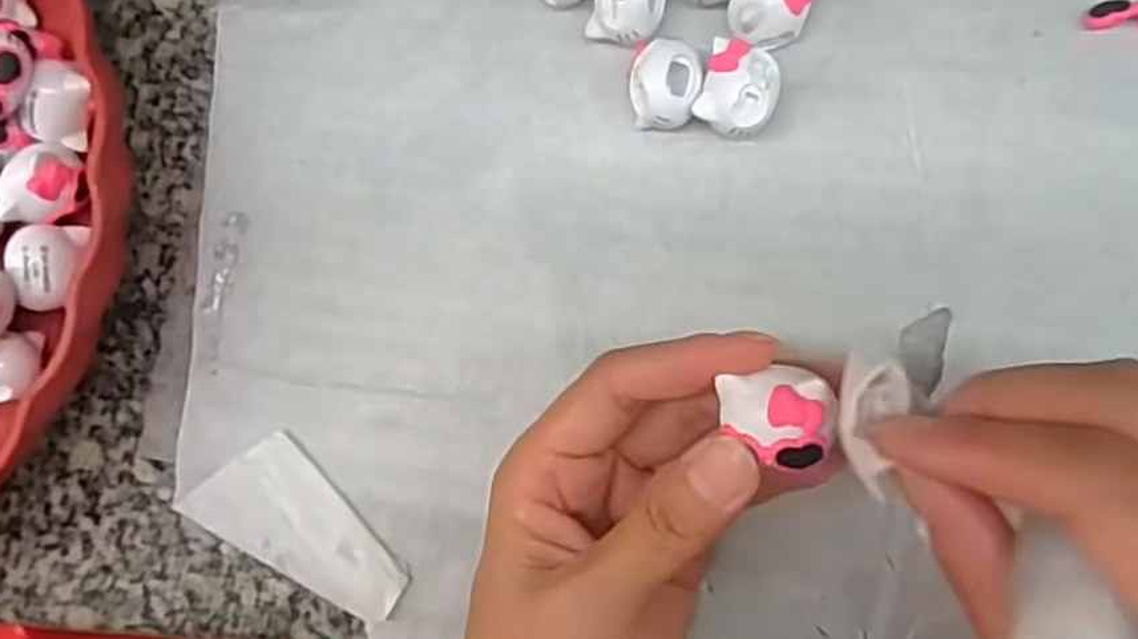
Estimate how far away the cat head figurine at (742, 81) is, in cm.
25.4
